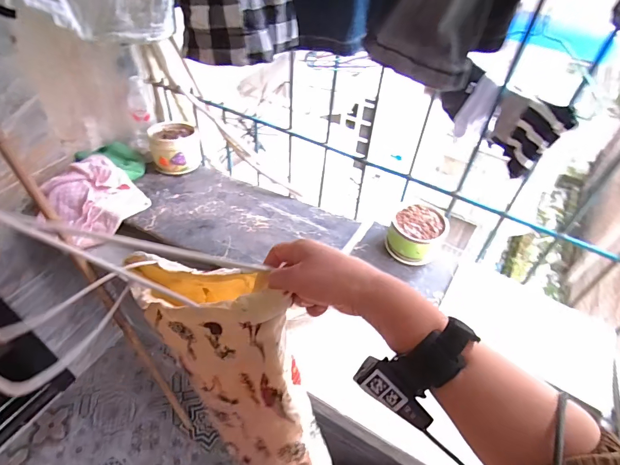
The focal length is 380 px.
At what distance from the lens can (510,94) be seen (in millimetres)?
656

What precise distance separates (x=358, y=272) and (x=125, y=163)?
99.6 centimetres

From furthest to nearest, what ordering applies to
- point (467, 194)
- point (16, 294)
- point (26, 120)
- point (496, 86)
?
point (16, 294) → point (26, 120) → point (467, 194) → point (496, 86)

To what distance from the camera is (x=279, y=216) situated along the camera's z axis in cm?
100.7

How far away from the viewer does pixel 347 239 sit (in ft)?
3.073

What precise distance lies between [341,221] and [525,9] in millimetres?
583

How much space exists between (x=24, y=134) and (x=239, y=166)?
2.027 feet

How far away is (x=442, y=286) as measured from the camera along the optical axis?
2.870ft

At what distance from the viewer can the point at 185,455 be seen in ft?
4.095

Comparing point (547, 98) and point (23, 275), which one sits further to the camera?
point (23, 275)

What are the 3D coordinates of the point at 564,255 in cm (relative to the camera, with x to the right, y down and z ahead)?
(58.0, 5.2, 86.6)

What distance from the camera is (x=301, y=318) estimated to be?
2.663ft

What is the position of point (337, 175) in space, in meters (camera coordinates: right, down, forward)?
(0.073, -0.152, 1.006)

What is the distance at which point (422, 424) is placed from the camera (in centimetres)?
32.4

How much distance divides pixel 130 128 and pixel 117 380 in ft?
3.013

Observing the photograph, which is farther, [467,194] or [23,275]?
[23,275]

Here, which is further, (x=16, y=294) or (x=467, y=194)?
(x=16, y=294)

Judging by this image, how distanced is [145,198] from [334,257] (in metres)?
0.798

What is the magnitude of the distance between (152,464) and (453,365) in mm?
1314

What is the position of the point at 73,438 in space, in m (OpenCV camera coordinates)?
(-0.799, 0.696, 1.283)

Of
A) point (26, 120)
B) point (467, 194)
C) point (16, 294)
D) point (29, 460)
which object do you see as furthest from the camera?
point (29, 460)

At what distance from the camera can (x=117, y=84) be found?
106.9 cm

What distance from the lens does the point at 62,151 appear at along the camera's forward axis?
3.426ft
